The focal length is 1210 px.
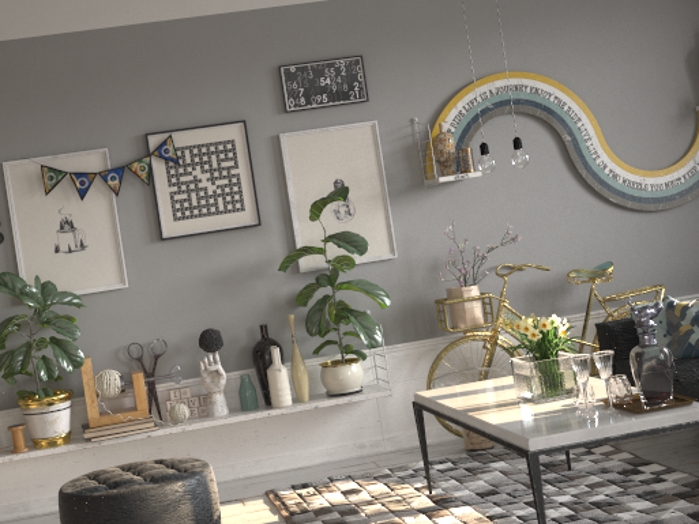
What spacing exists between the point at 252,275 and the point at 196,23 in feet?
4.82

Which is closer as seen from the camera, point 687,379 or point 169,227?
point 687,379

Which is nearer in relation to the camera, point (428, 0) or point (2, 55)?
point (2, 55)

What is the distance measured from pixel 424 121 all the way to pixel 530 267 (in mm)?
1066

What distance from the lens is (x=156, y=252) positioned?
672cm

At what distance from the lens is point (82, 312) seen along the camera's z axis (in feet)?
21.8

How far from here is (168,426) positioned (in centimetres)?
649

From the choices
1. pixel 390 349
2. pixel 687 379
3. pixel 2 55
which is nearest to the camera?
pixel 687 379

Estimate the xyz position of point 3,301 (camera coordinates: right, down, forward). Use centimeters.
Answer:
(-191, 22, 653)

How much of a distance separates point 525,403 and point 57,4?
11.3ft

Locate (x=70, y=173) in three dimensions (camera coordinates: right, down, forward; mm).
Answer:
(-1544, -490, 6557)

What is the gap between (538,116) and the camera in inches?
283

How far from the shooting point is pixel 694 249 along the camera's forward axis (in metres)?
7.46

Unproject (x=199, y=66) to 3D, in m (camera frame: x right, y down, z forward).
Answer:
(-0.85, -1.11, 6.77)

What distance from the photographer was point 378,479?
20.5ft

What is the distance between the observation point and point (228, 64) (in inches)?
268

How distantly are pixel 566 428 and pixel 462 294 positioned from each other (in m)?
2.44

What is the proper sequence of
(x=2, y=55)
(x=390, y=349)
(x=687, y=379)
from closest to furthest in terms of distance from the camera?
1. (x=687, y=379)
2. (x=2, y=55)
3. (x=390, y=349)

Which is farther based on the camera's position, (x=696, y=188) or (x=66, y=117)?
(x=696, y=188)

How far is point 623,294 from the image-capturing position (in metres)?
7.21

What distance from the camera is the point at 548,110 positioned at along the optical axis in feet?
23.6

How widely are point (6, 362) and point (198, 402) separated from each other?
109 centimetres

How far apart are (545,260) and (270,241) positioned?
1.65 m
